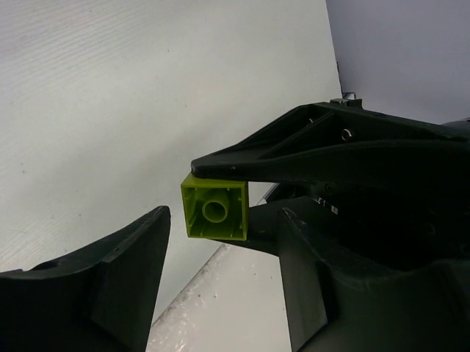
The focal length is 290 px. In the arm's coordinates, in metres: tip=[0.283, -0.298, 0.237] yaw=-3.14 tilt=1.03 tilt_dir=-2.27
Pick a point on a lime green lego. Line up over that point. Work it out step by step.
Lime green lego: pixel (214, 210)
Spot straight below the gripper: (76, 172)
Gap right in the picture ≈ -0.003 m
Gap up in the picture ≈ 0.002 m
Picture right, in the arm's axes = (cos(yaw), sin(yaw)) = (cos(-3.14), sin(-3.14)) = (-1.000, -0.002)
Picture up, in the arm's axes = (-sin(yaw), cos(yaw)) = (0.002, -1.000)
Move = gap right · picture right + gap up · picture up = -0.003 · (-1.000, -0.002) + 0.002 · (0.002, -1.000) = (0.003, -0.002) m
New position = tip + move = (0.283, -0.298) + (0.003, -0.002) = (0.286, -0.300) m
Distance to move = √(0.003² + (-0.002)²) = 0.004 m
Already lined up (within 0.02 m)? 0.004 < 0.02, so yes
